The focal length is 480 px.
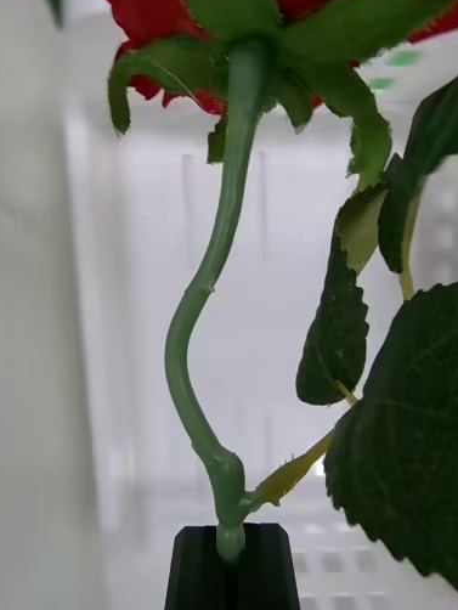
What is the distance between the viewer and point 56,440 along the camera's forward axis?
353 millimetres

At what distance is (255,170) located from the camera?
315mm

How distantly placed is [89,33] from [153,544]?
1.178 feet

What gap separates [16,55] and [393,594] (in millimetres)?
434

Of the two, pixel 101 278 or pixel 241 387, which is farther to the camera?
pixel 241 387

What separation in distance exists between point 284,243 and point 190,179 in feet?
0.251

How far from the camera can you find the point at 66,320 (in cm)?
33.6

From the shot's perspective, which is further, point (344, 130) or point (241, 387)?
point (241, 387)

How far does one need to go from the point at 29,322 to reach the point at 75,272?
1.95 inches

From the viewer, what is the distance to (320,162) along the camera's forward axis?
1.034ft

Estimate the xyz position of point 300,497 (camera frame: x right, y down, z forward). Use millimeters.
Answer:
(54, 145, 360)

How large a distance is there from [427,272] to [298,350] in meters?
0.103

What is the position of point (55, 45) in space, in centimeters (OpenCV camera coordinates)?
(-11.1, -16.6, 30.1)

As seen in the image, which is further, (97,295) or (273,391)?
(273,391)

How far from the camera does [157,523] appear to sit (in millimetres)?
359

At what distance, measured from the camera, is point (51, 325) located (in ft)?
1.102

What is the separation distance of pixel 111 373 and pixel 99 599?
0.203 metres

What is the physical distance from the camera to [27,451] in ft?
1.161

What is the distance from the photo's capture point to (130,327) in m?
0.330

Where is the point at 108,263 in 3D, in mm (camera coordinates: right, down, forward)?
(-79, -27, 311)

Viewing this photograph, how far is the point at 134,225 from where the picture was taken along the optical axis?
317 mm
